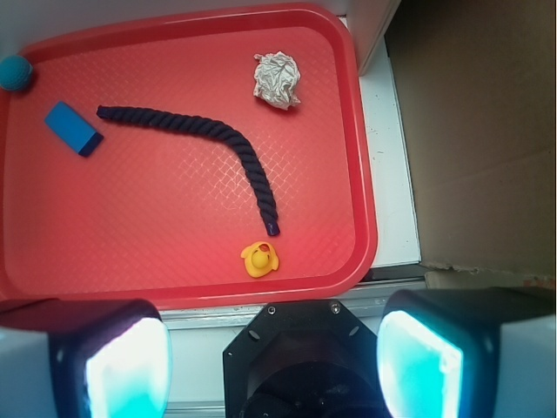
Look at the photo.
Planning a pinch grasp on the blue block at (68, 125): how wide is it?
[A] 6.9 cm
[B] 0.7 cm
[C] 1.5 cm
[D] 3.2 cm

D

